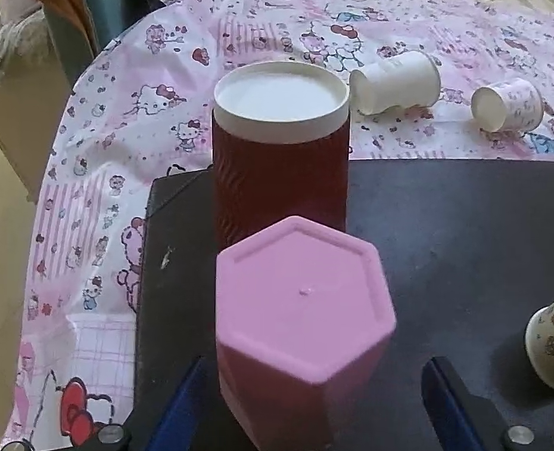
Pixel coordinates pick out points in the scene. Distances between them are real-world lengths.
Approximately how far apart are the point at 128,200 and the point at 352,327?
25.5 centimetres

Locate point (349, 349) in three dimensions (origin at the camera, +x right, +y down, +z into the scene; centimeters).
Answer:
(1.8, 3.0, 8.6)

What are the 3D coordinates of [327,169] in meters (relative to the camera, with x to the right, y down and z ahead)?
(0.021, -0.024, 0.156)

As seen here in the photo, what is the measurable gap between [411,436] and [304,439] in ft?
0.260

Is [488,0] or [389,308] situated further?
[488,0]

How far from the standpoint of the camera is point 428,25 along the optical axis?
0.529 m

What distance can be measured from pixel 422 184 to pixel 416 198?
2.1 centimetres

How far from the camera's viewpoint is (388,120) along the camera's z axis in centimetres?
37.2

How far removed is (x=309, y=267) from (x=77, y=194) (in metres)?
0.291

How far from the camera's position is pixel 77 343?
0.209 metres

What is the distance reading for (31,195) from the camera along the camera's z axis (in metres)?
0.846

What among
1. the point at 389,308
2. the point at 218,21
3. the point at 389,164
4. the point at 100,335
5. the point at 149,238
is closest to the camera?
the point at 389,308

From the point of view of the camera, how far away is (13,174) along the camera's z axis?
1.149 m

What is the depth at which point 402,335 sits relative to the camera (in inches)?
8.39

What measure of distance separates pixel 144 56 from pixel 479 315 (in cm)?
43.8

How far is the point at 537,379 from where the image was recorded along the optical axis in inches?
7.24

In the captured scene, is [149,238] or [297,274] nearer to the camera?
[297,274]

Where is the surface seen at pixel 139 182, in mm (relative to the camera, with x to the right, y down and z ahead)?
(-122, -40, 309)

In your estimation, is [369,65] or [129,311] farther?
[369,65]

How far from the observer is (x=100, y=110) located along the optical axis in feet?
1.201

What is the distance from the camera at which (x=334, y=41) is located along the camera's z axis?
0.488 m

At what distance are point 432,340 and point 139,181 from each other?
268 mm

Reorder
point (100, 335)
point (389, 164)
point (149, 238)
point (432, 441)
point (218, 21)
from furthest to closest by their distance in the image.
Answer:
point (218, 21) > point (389, 164) > point (149, 238) > point (100, 335) > point (432, 441)
